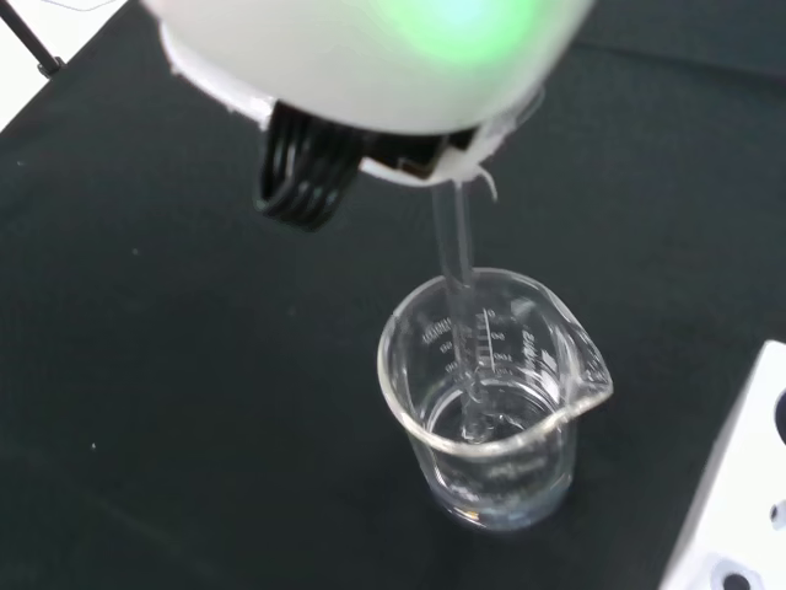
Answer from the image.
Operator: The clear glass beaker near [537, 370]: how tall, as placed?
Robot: I'd say 9.8 centimetres.
